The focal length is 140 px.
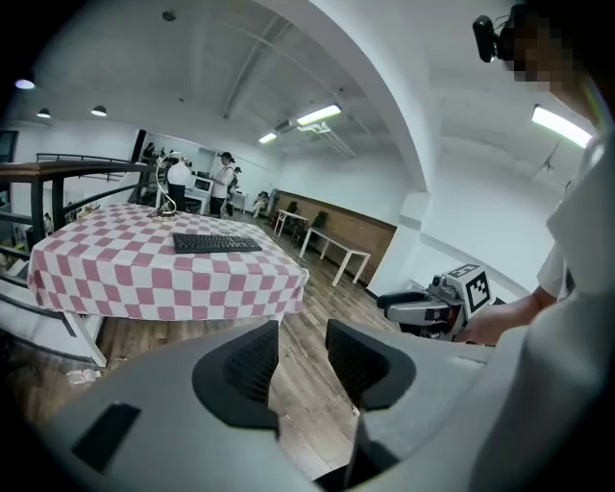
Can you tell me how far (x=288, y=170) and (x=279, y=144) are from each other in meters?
1.441

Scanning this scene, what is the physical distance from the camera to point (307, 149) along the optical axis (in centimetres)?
496.1

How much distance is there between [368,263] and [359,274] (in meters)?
0.313

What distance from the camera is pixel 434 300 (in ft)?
0.674

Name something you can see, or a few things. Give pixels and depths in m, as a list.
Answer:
- keyboard [216,245]: 0.629 m

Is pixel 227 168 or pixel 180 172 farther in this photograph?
pixel 227 168

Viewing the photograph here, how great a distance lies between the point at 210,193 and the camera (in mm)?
2542

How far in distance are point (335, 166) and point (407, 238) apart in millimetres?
2932

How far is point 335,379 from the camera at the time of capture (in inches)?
37.40

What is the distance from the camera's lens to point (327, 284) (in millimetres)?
2590

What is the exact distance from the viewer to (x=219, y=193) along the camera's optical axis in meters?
2.573

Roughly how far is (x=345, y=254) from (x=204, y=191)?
131.83 inches

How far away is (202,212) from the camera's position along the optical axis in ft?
6.801

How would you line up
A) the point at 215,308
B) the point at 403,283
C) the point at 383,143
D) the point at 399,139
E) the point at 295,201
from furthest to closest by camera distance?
the point at 295,201, the point at 383,143, the point at 403,283, the point at 399,139, the point at 215,308

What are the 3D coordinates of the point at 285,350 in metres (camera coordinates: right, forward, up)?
(-0.185, 1.092, -0.879)

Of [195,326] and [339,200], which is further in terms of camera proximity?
[339,200]

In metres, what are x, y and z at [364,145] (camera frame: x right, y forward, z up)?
(1.490, 3.204, 2.675)

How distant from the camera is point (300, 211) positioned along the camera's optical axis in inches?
195.74
